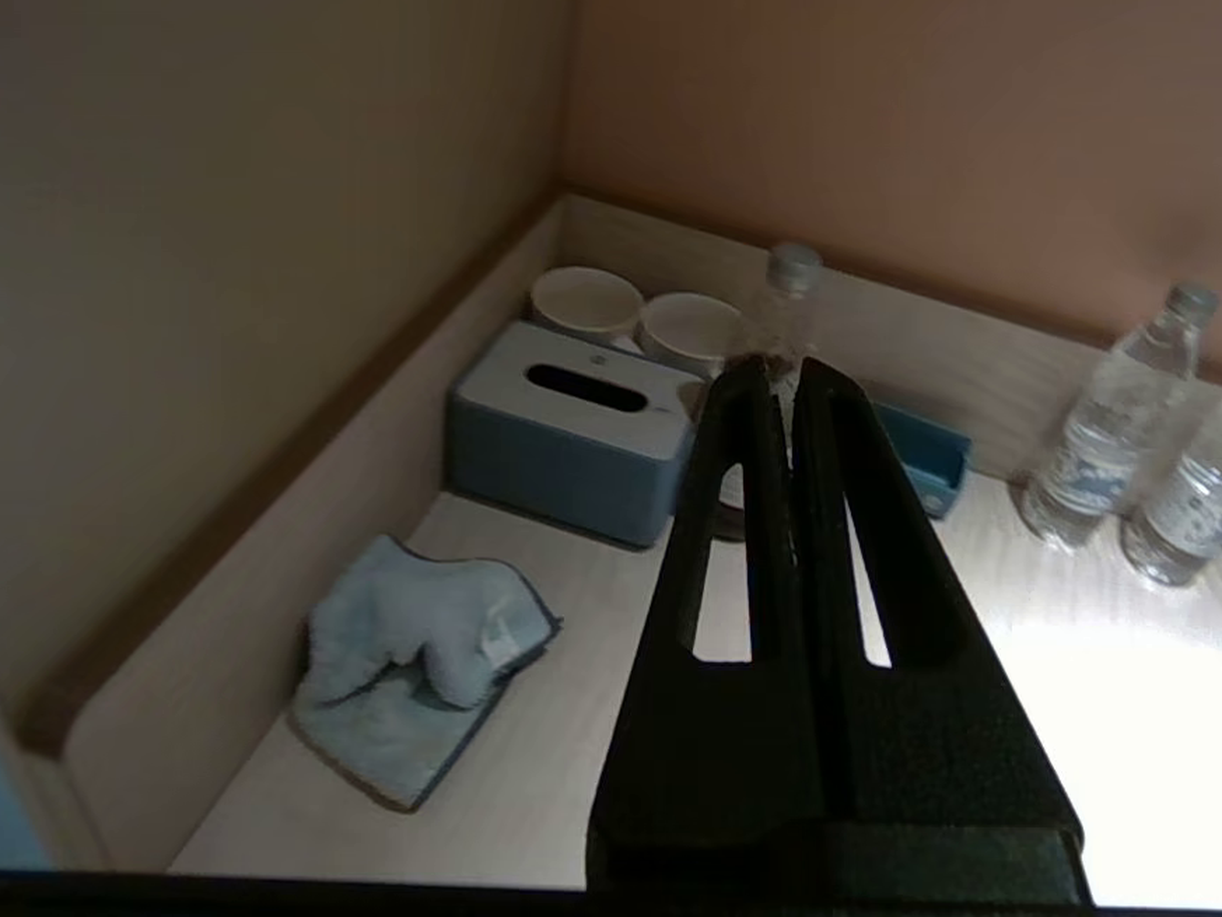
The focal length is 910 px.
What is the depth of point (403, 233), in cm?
50.8
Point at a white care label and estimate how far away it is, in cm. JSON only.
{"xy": [1198, 515], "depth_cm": 69.4}
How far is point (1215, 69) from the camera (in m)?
0.580
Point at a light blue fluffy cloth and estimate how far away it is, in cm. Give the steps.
Position in the image: (427, 627)
Edge pixels: (326, 757), (484, 561)
Span in the image = √((484 - 326)² + (757 - 561)²) = 252 px
True span ≈ 13.5 cm
Depth = focal length · true span / span in the image = 910 · 13.5 / 252 = 48.8 cm
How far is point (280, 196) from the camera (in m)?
0.389
